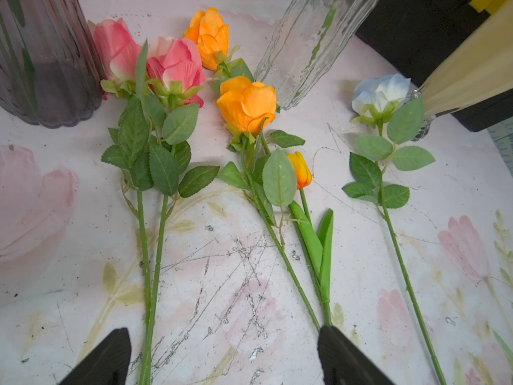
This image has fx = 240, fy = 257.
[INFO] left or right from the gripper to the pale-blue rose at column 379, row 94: Right.
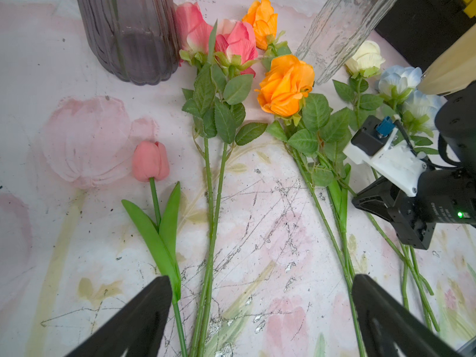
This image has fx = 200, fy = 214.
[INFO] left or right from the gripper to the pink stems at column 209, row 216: Left.
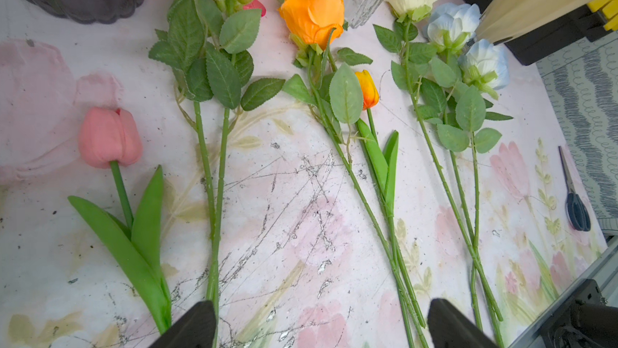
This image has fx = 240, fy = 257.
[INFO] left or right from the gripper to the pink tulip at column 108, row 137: Left.
